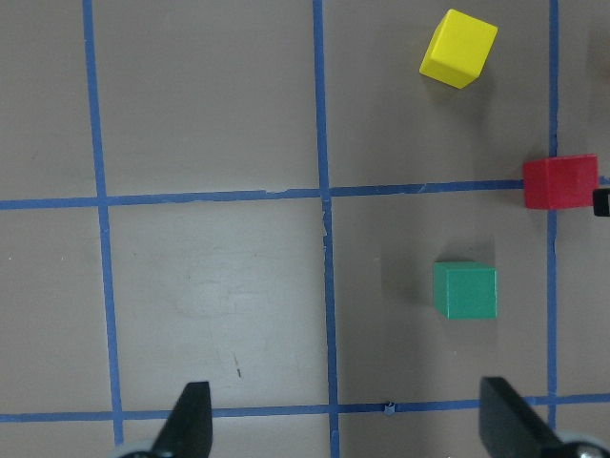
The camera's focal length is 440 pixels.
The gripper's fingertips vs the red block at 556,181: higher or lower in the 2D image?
lower
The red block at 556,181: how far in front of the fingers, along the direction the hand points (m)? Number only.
0.271
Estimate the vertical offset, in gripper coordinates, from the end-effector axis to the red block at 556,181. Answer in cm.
up 7.4
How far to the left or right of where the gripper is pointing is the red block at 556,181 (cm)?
right 22.2
